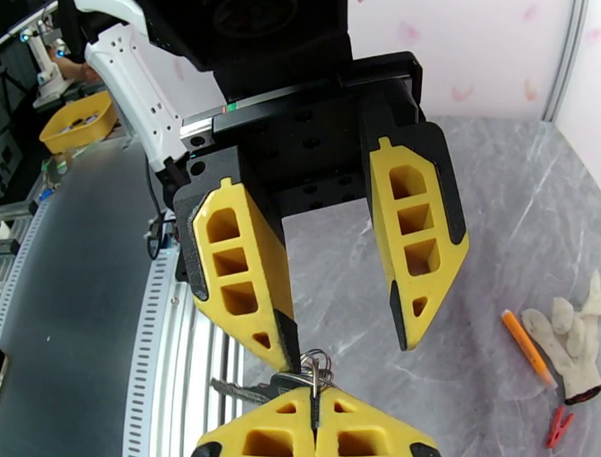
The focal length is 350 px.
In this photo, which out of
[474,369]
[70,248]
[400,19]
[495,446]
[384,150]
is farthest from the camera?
[400,19]

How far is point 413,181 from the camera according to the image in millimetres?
106

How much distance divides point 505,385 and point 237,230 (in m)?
0.391

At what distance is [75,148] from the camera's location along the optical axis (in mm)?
705

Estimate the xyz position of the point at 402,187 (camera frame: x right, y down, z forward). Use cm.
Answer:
(3.3, -1.3, 11.1)

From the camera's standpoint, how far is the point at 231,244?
10.9cm

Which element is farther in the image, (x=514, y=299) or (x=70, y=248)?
(x=70, y=248)

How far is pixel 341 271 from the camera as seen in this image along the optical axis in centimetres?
45.8

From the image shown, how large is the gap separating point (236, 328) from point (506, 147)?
0.686m

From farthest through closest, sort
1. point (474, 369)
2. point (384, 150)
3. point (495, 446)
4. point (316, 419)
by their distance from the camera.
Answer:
1. point (474, 369)
2. point (495, 446)
3. point (384, 150)
4. point (316, 419)

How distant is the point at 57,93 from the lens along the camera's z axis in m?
0.918

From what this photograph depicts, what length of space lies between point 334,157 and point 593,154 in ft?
2.484

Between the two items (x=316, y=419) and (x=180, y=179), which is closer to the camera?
(x=316, y=419)

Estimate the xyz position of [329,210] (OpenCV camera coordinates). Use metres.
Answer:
(0.043, -0.027, 0.526)

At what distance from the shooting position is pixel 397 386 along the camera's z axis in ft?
1.161

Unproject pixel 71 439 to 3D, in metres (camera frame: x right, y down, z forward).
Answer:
(-0.312, 0.281, 0.310)

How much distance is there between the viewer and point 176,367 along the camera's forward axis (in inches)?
15.14

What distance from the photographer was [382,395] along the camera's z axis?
0.349 metres

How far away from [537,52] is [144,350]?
37.28 inches

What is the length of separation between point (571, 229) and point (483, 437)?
389 millimetres

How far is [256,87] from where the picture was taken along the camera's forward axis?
0.132m

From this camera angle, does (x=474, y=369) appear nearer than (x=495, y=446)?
No

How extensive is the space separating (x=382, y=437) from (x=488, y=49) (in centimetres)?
77.6
